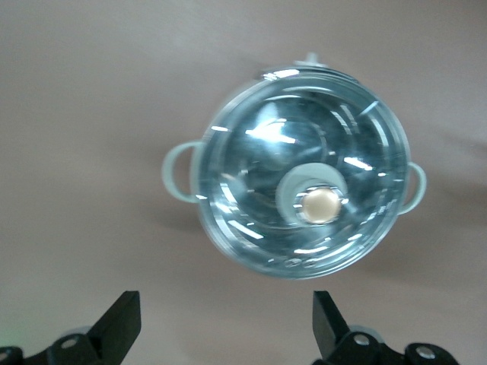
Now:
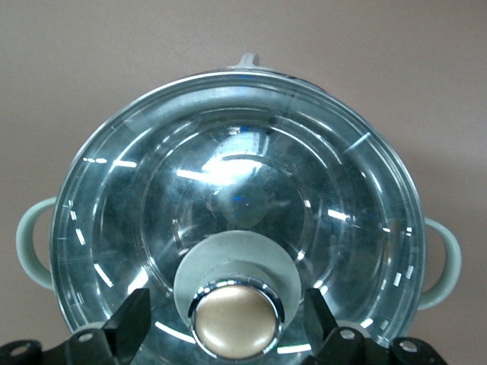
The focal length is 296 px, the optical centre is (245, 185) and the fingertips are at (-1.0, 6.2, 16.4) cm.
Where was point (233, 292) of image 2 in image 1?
[319, 192]
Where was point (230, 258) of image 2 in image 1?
[311, 177]
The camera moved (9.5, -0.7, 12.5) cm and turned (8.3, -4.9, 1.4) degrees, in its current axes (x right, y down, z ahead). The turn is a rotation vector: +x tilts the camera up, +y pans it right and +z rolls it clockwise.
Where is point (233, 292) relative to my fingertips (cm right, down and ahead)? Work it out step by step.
Same point in image 1: (319, 192)
Lens distortion: small
Corrected for the turn = (319, 192) rotated by (-8.3, 4.9, -1.4) degrees = (349, 234)
Parallax in x = 349 - 233 = 116 px
Pixels from centre = 349 - 245 = 104 px
Depth = (focal length × move right - pixels from centre × move ahead) / parallax = (296 × 9.5 - 104 × 12.5) / 116 = (2812 - 1300) / 116 = 1512 / 116 = 13.0 cm
Right of the camera = (x - centre x) × depth / focal length = (233 - 245) × 13.0 / 296 = -0.5 cm
Down from the camera = (y - centre y) × depth / focal length = (292 - 185) × 13.0 / 296 = 4.7 cm
Offset = (right, down, depth) - fingertips = (-0.5, 4.7, 13.0) - (-1.0, 6.2, 16.4) = (0.5, -1.5, -3.4) cm
Between the fingers? maybe
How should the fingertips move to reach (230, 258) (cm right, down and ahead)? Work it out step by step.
Same point in image 1: (311, 177)
Lens distortion: small
Corrected for the turn = (311, 177) rotated by (-8.3, 4.9, -1.4) degrees = (339, 218)
Parallax in x = 339 - 230 = 109 px
Pixels from centre = 339 - 245 = 94 px
Depth = (focal length × move right - pixels from centre × move ahead) / parallax = (296 × 9.5 - 94 × 12.5) / 109 = (2812 - 1175) / 109 = 1637 / 109 = 15.0 cm
Right of the camera = (x - centre x) × depth / focal length = (230 - 245) × 15.0 / 296 = -0.8 cm
Down from the camera = (y - centre y) × depth / focal length = (258 - 185) × 15.0 / 296 = 3.7 cm
Offset = (right, down, depth) - fingertips = (-0.8, 3.7, 15.0) - (-1.0, 6.2, 16.4) = (0.2, -2.5, -1.4) cm
Between the fingers? no
